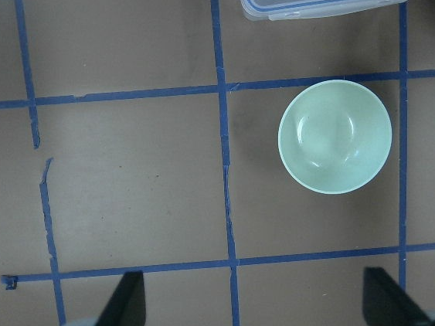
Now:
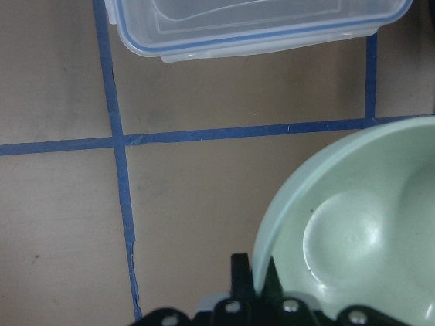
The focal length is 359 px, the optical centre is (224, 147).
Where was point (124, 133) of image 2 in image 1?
[226, 82]
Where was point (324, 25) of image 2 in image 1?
out of view
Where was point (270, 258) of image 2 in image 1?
on the gripper
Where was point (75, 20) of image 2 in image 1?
[197, 2]
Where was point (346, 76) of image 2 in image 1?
[385, 40]
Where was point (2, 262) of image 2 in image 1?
[132, 180]
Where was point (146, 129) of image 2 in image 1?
[242, 79]
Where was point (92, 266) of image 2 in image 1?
[197, 184]
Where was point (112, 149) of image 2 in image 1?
[217, 94]
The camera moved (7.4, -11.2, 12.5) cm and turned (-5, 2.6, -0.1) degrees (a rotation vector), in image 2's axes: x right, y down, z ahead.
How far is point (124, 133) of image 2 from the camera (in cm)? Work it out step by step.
Match in image 1: (226, 82)
Lens distortion: small
Corrected for the turn = (226, 82) rotated by (5, -2.6, 0.1) degrees = (210, 49)
Shift in x = 210 − 124 = 86 px
Pixels from centre = 210 − 224 = -14 px
Depth = (focal length × move right − pixels from centre × move ahead) / shift = (359 × 7.4 − (-14) × 12.5) / 86 = (2656.6 − (-175)) / 86 = 2831.6 / 86 = 32.9 cm
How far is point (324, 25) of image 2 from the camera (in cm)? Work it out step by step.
Match in image 1: out of view, so can't triangulate
Depth ≈ 24.4 cm
